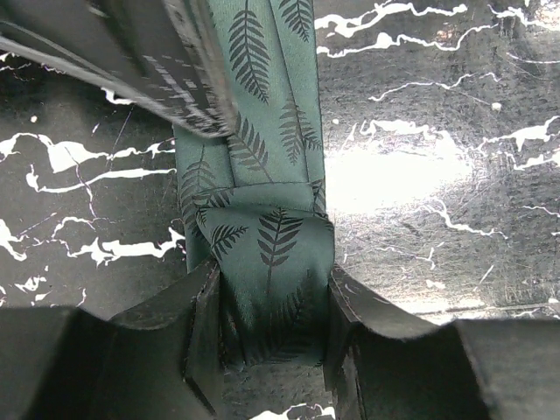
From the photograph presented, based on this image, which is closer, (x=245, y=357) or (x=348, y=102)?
(x=245, y=357)

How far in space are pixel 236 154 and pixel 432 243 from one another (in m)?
0.097

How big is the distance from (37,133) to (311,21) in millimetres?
136

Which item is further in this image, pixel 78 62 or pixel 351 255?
pixel 351 255

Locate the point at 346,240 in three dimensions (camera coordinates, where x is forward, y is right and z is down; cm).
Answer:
(15.6, 3.0, 1.2)

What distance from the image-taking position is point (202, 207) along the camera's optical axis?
144mm

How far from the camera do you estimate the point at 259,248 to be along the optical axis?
0.122 meters

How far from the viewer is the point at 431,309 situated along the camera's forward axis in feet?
0.513

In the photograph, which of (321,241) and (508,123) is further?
(508,123)

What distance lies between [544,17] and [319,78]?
10.6 centimetres

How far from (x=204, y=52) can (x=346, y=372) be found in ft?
0.325

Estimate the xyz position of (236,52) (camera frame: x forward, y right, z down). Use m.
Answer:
(0.143, -0.019, -0.067)

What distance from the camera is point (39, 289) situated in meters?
0.158

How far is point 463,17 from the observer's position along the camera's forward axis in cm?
15.5

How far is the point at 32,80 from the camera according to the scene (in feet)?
0.516

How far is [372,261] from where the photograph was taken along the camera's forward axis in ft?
0.513

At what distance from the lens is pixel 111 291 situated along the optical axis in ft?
0.517
